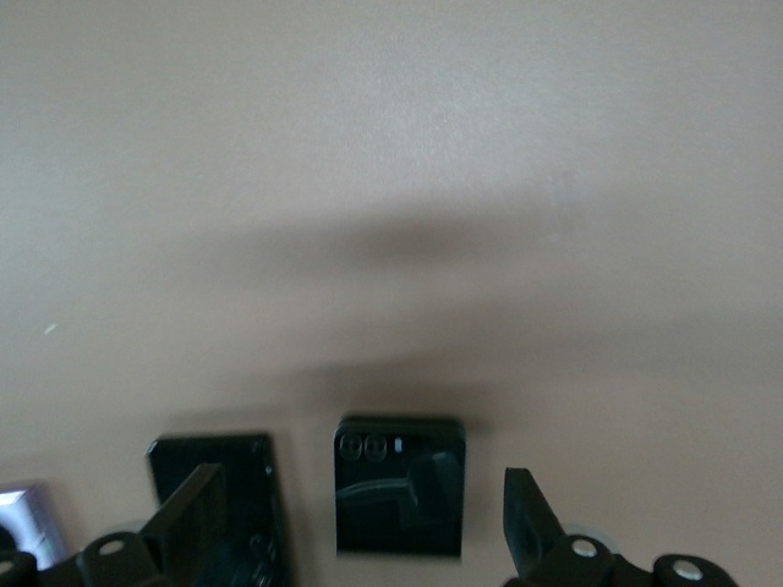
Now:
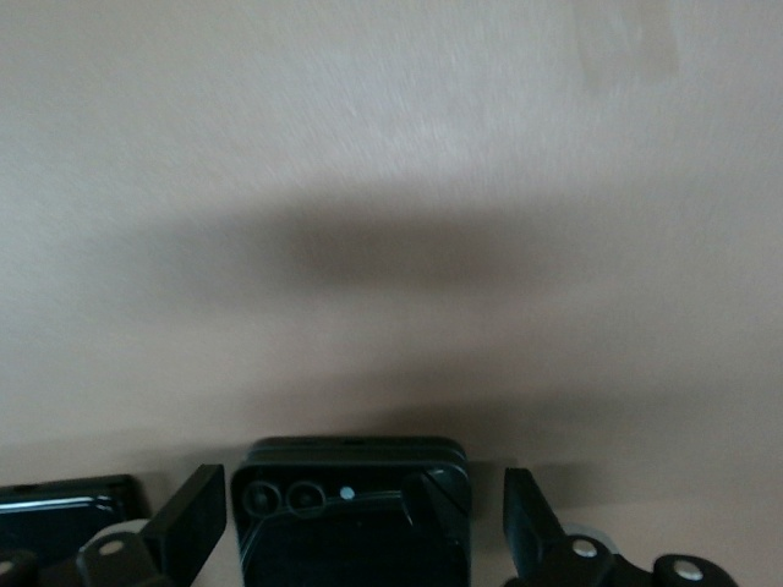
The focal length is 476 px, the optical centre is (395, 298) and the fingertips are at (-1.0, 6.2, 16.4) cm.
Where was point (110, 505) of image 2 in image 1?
[260, 451]
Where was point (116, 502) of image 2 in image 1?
[263, 448]
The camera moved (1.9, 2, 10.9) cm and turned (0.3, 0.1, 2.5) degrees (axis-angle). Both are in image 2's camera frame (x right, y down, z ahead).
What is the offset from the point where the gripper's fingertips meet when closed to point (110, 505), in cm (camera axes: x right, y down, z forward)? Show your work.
Same point in image 1: (260, 451)
Lens distortion: small
With the camera's turn undone = (260, 451) rotated by (-0.3, -0.1, -2.5) degrees = (266, 460)
Disparity in x = 266 - 110 = 156 px
Pixels from centre = 266 - 395 = -129 px
Depth = (focal length · move right - pixels from centre · move ahead) / disparity = (476 · 1.9 - (-129) · 10.9) / 156 = (904.4 - (-1406.1)) / 156 = 2310.5 / 156 = 14.8 cm
Right of the camera ≈ -9.0 cm
Down from the camera ≈ 6.5 cm
From the fingertips = (right, down, depth) - fingertips = (-9.0, 6.5, 14.8) - (-1.0, 6.2, 16.4) = (-8.0, 0.3, -1.6) cm
Between the fingers? no
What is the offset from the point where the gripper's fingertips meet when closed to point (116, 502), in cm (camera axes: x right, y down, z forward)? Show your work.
Same point in image 1: (263, 448)
Lens distortion: small
With the camera's turn undone = (263, 448) rotated by (-0.3, -0.1, -2.5) degrees = (269, 456)
Disparity in x = 269 - 116 = 153 px
Pixels from centre = 269 - 395 = -126 px
Depth = (focal length · move right - pixels from centre · move ahead) / disparity = (476 · 1.9 - (-126) · 10.9) / 153 = (904.4 - (-1373.4)) / 153 = 2277.8 / 153 = 14.9 cm
Right of the camera = (x - centre x) · depth / focal length = (116 - 395) · 14.9 / 476 = -8.7 cm
Down from the camera = (y - centre y) · depth / focal length = (502 - 298) · 14.9 / 476 = 6.4 cm
From the fingertips = (right, down, depth) - fingertips = (-8.7, 6.4, 14.9) - (-1.0, 6.2, 16.4) = (-7.7, 0.2, -1.5) cm
Between the fingers? no
